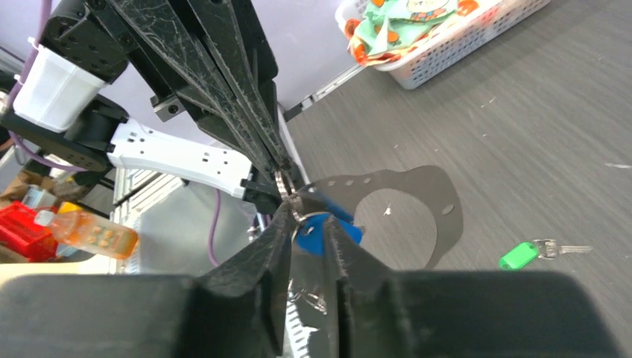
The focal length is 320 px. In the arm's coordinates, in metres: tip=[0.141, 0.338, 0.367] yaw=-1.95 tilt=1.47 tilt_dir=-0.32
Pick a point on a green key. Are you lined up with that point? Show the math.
Green key: at (523, 253)
Spot straight below the gripper: (438, 330)
Offset right in the picture: about 0.121 m
Offset up in the picture: about 0.077 m
Picture right, in the arm's axes = (cos(yaw), sin(yaw)) = (cos(-1.95), sin(-1.95)) = (-0.370, -0.929)
Picture up, in the arm's axes = (-sin(yaw), cos(yaw)) = (0.929, -0.370)
Move = offset right * picture right + offset up * picture up = 0.121 * (-0.370, -0.929) + 0.077 * (0.929, -0.370) = (0.027, -0.141) m
Goal = tip + move = (0.141, 0.338) + (0.027, -0.141) = (0.168, 0.197) m
Distance to move = sqrt(0.027^2 + (-0.141)^2) = 0.144 m
Lined up (within 0.02 m)? 0.144 >= 0.02, so no
